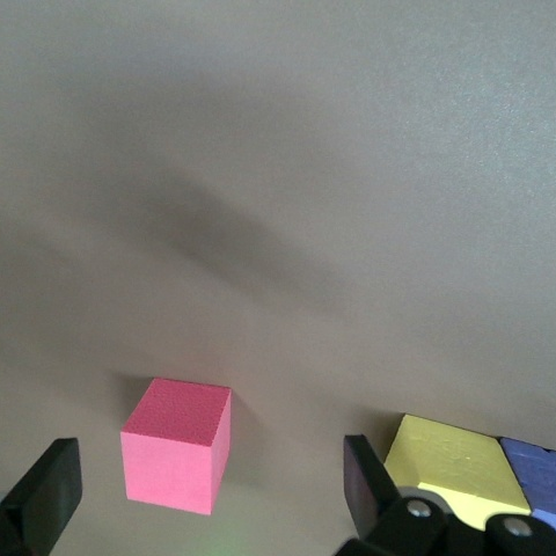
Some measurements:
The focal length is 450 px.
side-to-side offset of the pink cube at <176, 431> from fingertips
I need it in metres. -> Seen from the wrist camera, the pink cube at <176, 431> is offset from the fingertips by 0.028 metres to the left.
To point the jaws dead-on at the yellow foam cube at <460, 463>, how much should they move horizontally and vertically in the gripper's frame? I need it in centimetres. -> The in-plane displacement from the gripper axis to the yellow foam cube at <460, 463> amounts to 13.6 centimetres to the right and 5.6 centimetres down.
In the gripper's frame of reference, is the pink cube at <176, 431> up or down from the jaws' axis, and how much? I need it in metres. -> The gripper's vertical error to the pink cube at <176, 431>, expressed in its own frame, is 0.045 metres down.
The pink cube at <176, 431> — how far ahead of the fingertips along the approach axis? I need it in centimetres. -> The gripper's remaining advance to be level with the pink cube at <176, 431> is 10.5 centimetres.
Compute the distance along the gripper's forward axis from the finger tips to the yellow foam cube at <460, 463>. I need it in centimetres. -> Along the tool axis, the yellow foam cube at <460, 463> sits beyond the tool tip by 8.3 centimetres.
